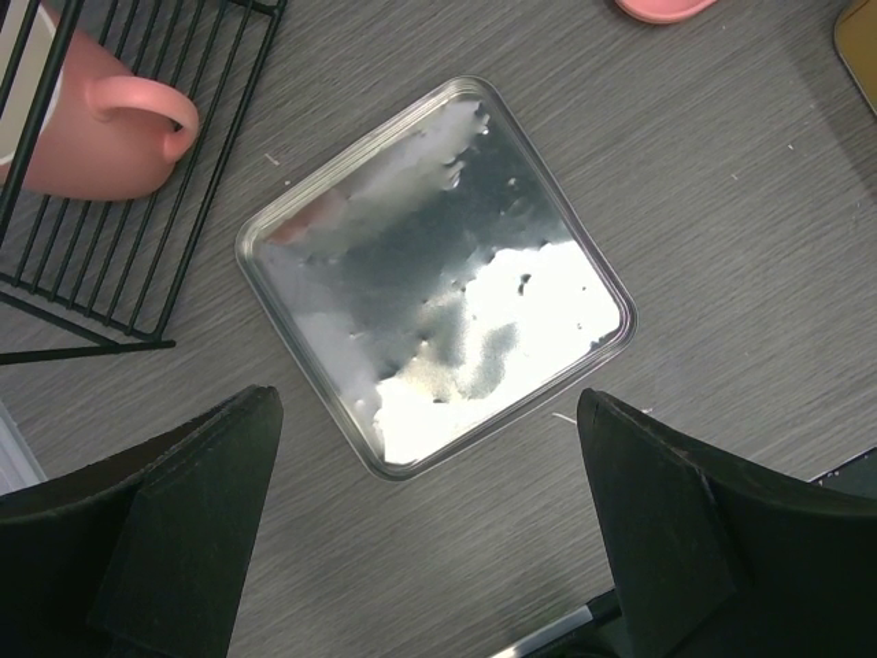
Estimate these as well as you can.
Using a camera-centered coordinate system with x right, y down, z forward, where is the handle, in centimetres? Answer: (-13.9, -10.2, 22.8)
